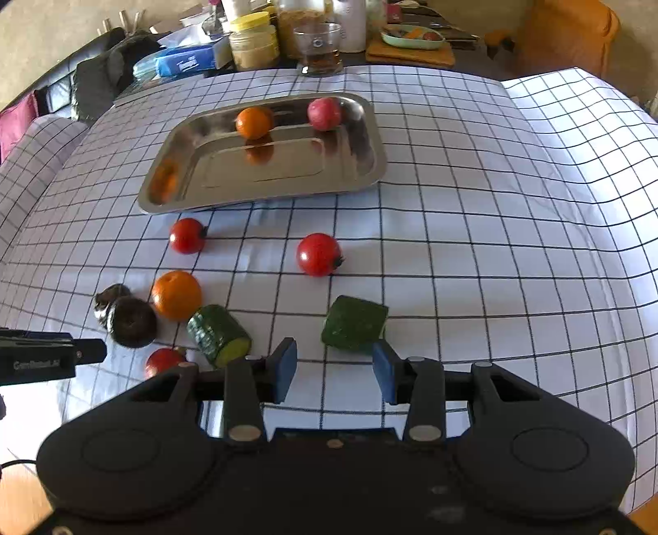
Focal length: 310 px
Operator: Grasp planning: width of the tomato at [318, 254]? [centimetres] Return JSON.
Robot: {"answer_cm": 3.4}
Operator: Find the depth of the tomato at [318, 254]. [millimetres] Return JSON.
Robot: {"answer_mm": 227}
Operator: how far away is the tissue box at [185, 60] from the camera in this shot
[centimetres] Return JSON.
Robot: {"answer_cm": 45.3}
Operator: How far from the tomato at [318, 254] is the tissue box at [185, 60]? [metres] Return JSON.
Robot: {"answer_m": 0.550}
